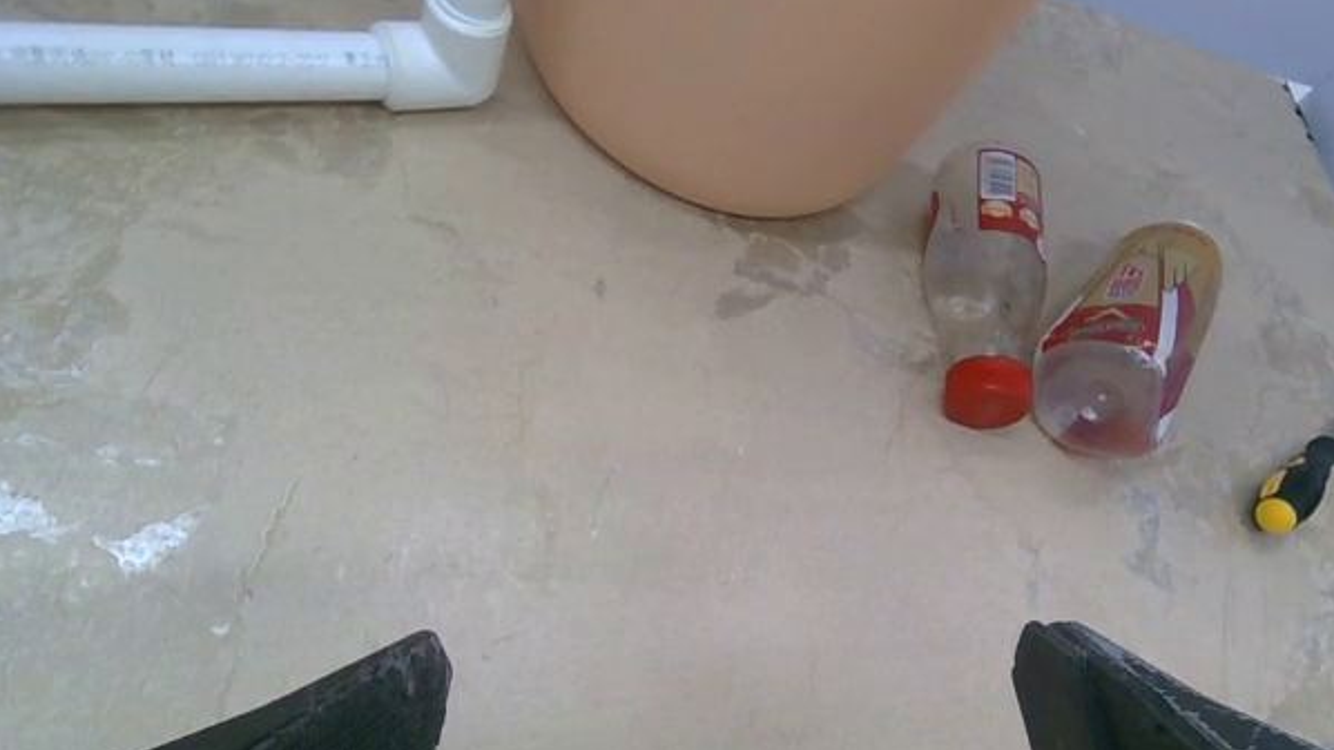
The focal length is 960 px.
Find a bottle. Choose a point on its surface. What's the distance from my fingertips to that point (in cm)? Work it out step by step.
Where the fingertips would meet: pixel (748, 644), depth ≈ 14.8 cm
Bottle: pixel (1116, 353), depth ≈ 43.9 cm
Forward = object depth − fingertip depth = 43.9 − 14.8 = 29.1 cm
Right of the fingertips ≈ 15.3 cm
Down from the fingertips ≈ -8.5 cm
Distance = √(forward² + right² + down²) = √(29.1² + 15.3² + (-8.5)²) = 34.0 cm
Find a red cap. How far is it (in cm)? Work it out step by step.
Position in the image: (984, 382)
Opposite edges: (944, 391), (1031, 391)
Size in pixels = 1031 − 944 = 87 px
Actual size ≈ 4.0 cm
Distance = focal length × actual size / size in pixels = 960 × 4.0 / 87 = 44.1 cm
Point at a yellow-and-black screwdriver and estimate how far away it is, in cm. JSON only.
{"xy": [1294, 487], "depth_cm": 52.9}
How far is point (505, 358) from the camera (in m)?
0.372
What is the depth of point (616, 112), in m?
0.408
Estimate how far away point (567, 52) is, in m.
0.402
